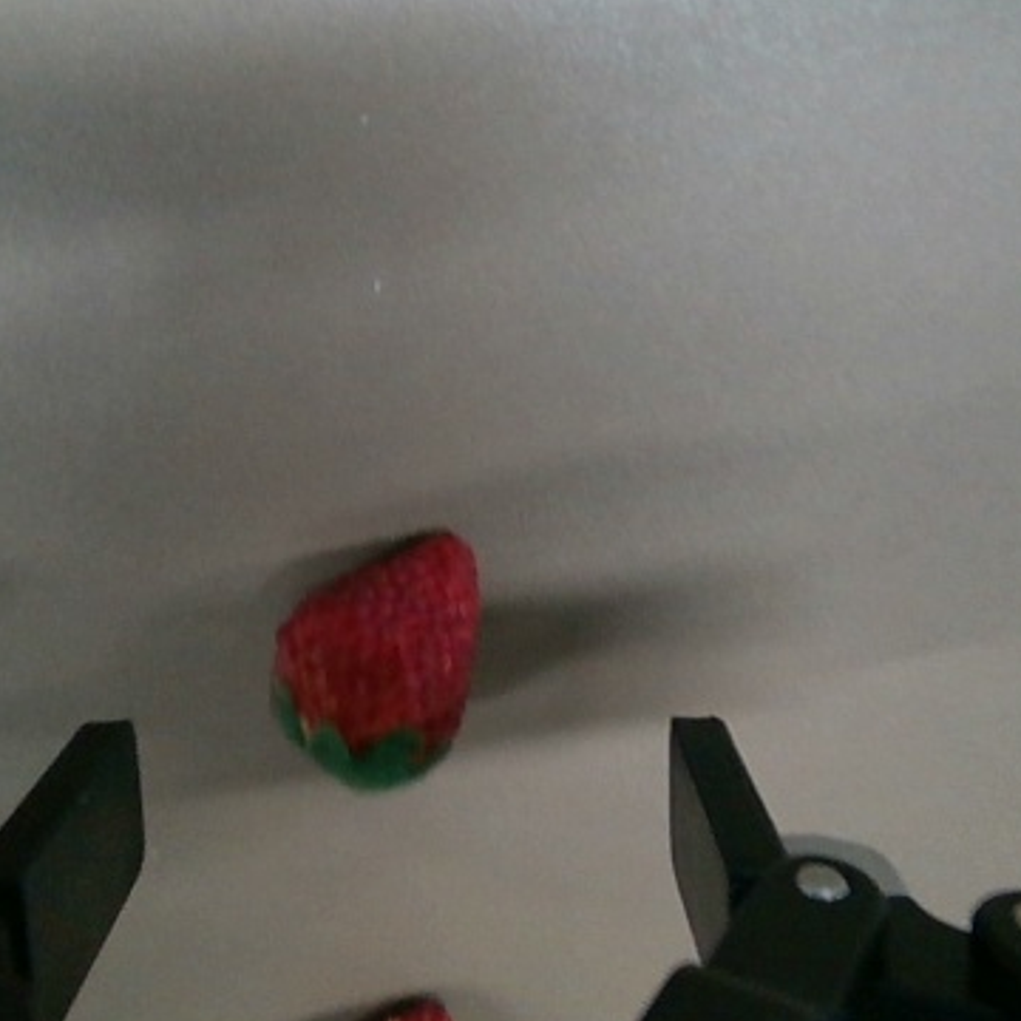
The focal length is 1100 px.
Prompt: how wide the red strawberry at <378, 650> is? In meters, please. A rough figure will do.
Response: Around 0.03 m.

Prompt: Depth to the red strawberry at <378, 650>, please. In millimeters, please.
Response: Around 166 mm.

